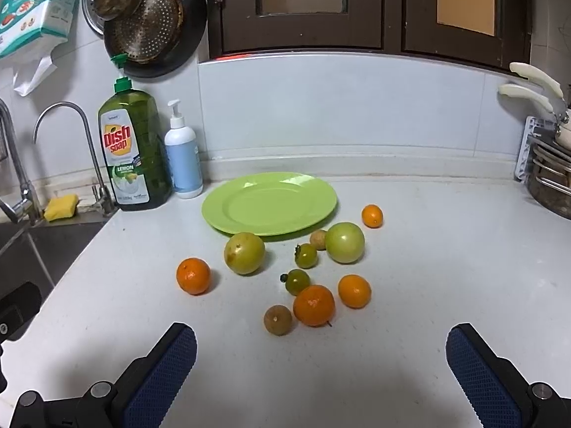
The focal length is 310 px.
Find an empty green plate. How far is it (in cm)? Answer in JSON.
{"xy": [270, 203], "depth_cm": 50.4}
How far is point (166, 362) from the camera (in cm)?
8.3
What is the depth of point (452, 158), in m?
0.607
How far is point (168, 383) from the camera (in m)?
0.081
